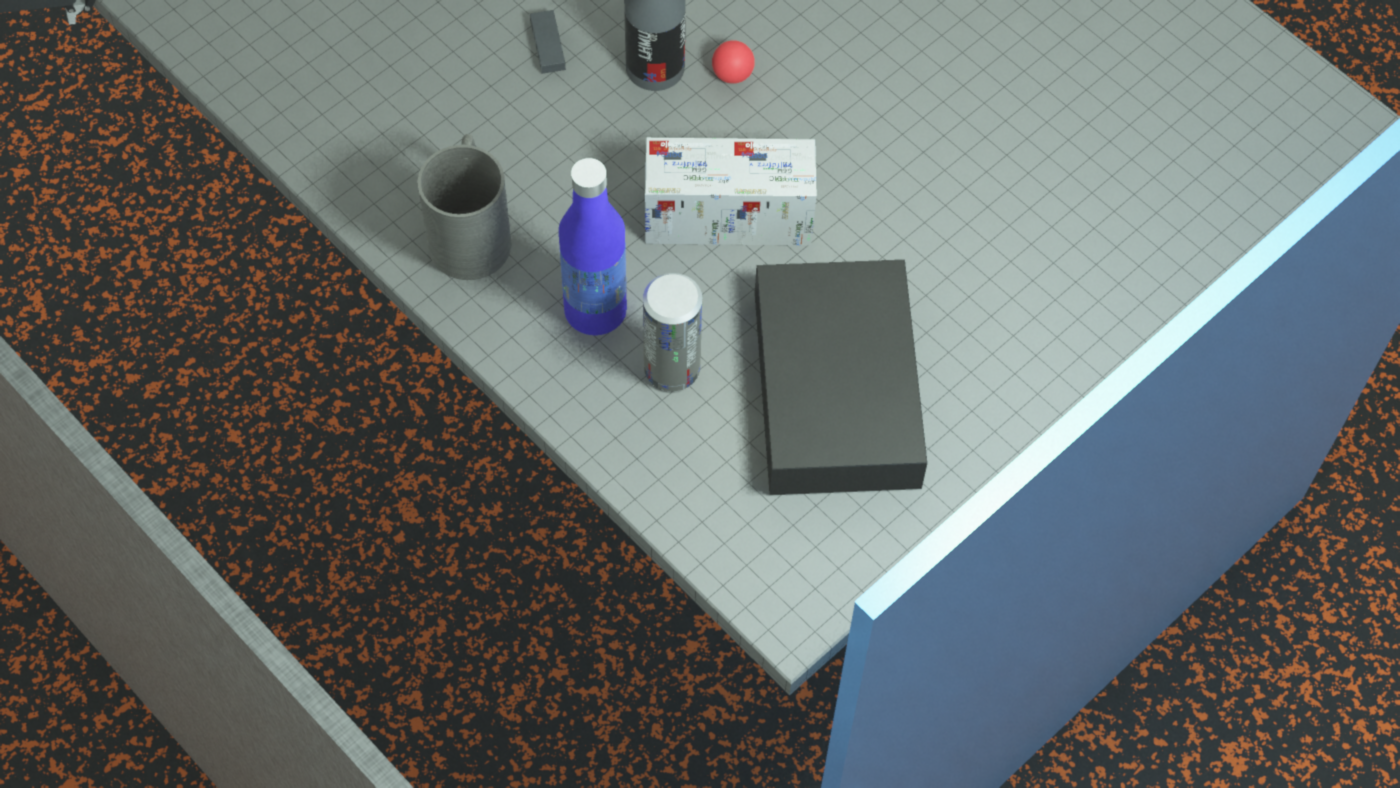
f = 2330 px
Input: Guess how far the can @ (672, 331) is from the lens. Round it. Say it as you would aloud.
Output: two hundred eight centimetres
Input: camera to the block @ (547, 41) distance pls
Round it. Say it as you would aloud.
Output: two hundred thirty-six centimetres
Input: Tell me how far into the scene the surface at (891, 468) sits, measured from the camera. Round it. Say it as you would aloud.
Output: two hundred ten centimetres
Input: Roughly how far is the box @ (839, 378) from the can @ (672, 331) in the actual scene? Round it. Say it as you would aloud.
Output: seventeen centimetres
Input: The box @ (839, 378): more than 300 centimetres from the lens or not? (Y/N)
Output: N
